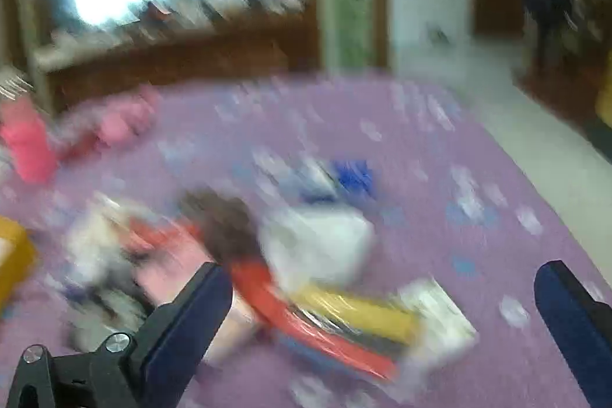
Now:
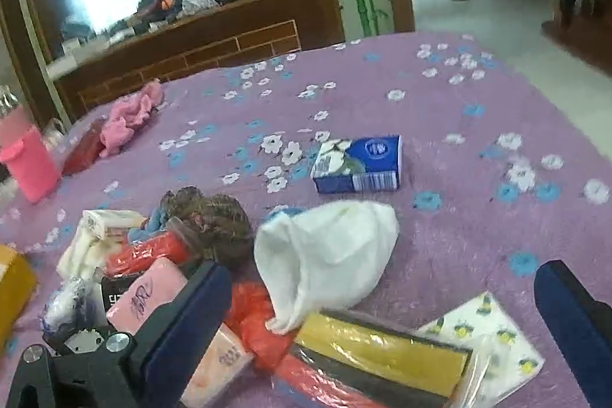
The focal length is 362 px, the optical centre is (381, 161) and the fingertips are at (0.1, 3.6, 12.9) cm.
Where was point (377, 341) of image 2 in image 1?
[356, 304]
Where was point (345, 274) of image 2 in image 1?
[331, 261]
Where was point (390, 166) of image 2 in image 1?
[364, 188]
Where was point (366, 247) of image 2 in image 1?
[347, 243]
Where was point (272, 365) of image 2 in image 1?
[276, 322]
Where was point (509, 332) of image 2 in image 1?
[452, 312]
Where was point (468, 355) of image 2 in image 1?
[421, 319]
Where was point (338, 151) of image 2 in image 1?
[322, 172]
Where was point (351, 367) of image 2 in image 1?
[337, 321]
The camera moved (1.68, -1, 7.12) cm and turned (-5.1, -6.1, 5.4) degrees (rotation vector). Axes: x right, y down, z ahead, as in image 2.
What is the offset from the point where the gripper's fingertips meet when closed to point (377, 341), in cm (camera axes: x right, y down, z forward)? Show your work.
In image 1: (356, 304)
Lens distortion: too large to triangulate
Depth by eye ≈ 14.5 cm
Right of the camera ≈ -0.2 cm
Down from the camera ≈ 7.9 cm
Offset = (right, down, depth) - fingertips = (-0.2, 7.9, 14.5) - (0.1, 3.6, 12.9) = (-0.3, 4.3, 1.6) cm
If I closed now, would that point be between the fingertips? no
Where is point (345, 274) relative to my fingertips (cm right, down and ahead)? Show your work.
In image 1: (331, 261)
Lens distortion: small
Without the rotation = (331, 261) rotated by (5.1, 6.1, -5.4) degrees = (378, 229)
Parallax in y = 229 - 274 = -45 px
Pixels from centre = 229 - 161 = 68 px
Depth = (focal length × move down - pixels from centre × move ahead) / parallax = (362 × (-1) - 68 × 7.12) / (-45) = (-362 - 484.16) / (-45) = -846.16 / (-45) = 18.8 cm
Right of the camera ≈ -1.9 cm
Down from the camera ≈ 6.1 cm
Offset = (right, down, depth) - fingertips = (-1.9, 6.1, 18.8) - (0.1, 3.6, 12.9) = (-2.0, 2.5, 5.9) cm
If I closed now, would that point be between the fingertips? no
